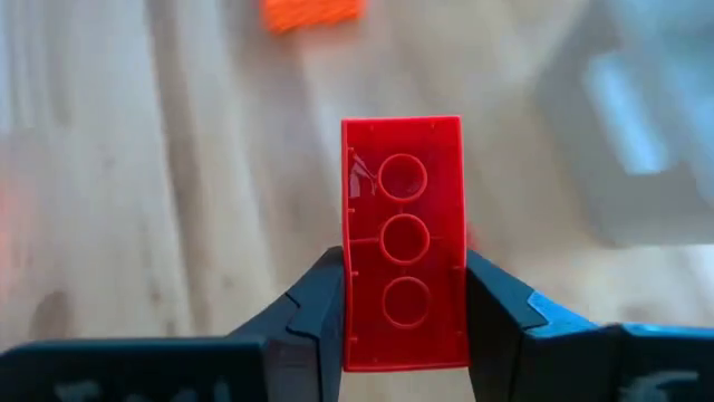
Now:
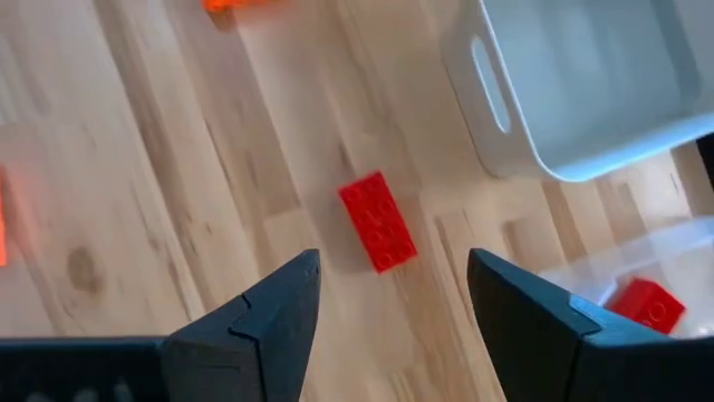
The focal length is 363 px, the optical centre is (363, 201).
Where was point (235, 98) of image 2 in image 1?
[286, 126]
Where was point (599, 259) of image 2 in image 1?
out of view
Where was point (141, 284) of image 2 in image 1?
hidden
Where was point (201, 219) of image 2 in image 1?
[222, 268]
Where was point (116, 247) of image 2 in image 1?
[105, 297]
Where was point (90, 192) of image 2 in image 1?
[90, 222]
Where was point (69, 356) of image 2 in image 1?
on the gripper
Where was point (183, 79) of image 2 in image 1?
[229, 101]
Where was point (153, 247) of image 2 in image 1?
[153, 301]
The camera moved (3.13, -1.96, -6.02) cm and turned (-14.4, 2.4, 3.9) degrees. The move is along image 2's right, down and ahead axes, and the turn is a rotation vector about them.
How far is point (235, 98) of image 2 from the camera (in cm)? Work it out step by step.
In image 1: (286, 126)
Lens distortion: small
Without the rotation = (286, 126) rotated by (14.4, -2.4, -3.9) degrees = (254, 29)
Disparity in y = 29 - 98 = -69 px
Pixels from centre = 29 - 201 = -172 px
Depth = (focal length * move down - pixels from centre * move ahead) / disparity = (363 * (-1.96) - (-172) * (-6.02)) / (-69) = (-711.48 - 1035.44) / (-69) = -1746.92 / (-69) = 25.3 cm
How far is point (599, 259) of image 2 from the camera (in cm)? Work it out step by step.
In image 1: out of view, so can't triangulate
Depth ≈ 28.3 cm
